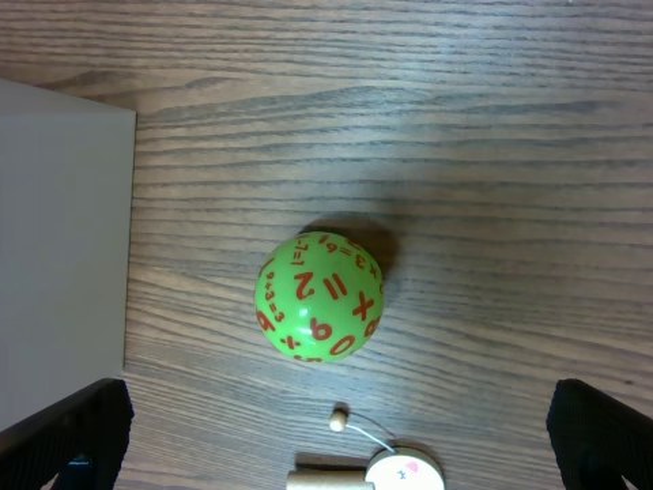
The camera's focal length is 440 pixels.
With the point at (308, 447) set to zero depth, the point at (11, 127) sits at -11.5 cm.
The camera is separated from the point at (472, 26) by 20.4 cm.
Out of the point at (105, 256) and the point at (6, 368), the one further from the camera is the point at (105, 256).
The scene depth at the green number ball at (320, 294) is 19.5 cm.
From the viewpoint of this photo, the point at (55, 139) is 20.9 cm away.
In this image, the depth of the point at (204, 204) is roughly 26.5 cm.
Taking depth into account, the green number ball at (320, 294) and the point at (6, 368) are 16.1 cm apart.
